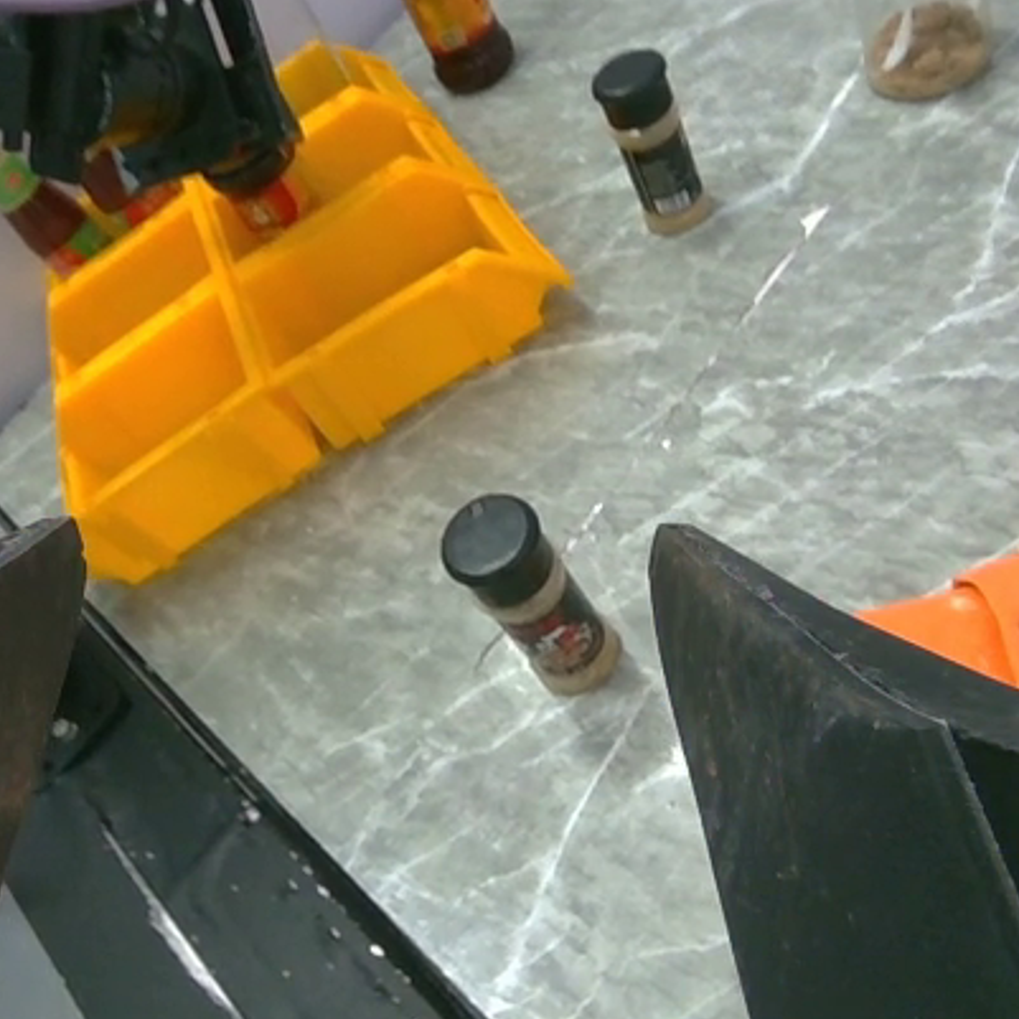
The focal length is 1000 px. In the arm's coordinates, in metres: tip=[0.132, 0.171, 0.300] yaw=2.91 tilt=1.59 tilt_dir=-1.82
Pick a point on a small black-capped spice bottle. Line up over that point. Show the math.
Small black-capped spice bottle: at (496, 552)
Going straight down, the gripper lands at: (780, 973)
Offset right in the image ≈ -0.053 m
Offset up in the image ≈ 0.128 m
Image right, in the arm's axes = (cos(yaw), sin(yaw)) = (cos(2.91), sin(2.91)) = (-0.973, 0.230)
Image up, in the arm's axes = (-sin(yaw), cos(yaw)) = (-0.230, -0.973)
Move = offset right · image right + offset up · image up = -0.053 · (-0.973, 0.230) + 0.128 · (-0.230, -0.973) = (0.022, -0.137) m
Target = tip + move = (0.132, 0.171) + (0.022, -0.137) = (0.154, 0.034) m
Distance to move = √(0.022² + (-0.137)²) = 0.139 m
Lined up already (within 0.02 m)? 0.139 ≥ 0.02, so no
